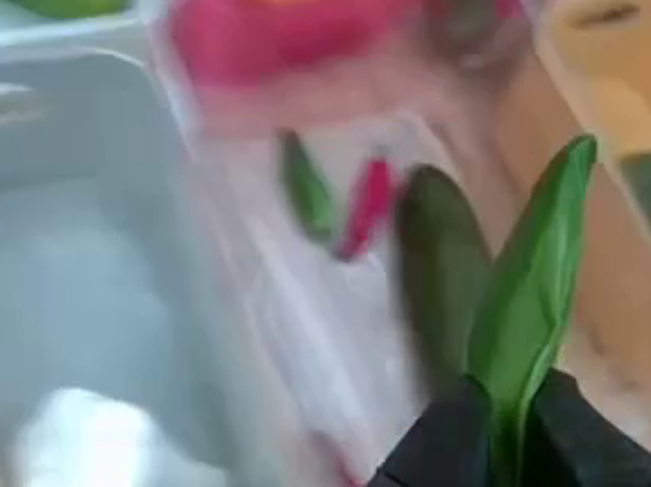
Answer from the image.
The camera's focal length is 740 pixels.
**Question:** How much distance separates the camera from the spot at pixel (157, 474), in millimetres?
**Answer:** 257 mm

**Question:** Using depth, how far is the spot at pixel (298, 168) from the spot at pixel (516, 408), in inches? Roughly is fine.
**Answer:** 10 in

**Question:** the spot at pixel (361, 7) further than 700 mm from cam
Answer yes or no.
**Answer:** no

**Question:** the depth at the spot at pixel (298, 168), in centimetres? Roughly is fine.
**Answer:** 35 cm

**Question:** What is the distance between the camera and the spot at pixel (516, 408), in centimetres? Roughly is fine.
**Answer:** 9 cm

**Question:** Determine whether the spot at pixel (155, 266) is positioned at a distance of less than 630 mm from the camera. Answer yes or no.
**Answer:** yes

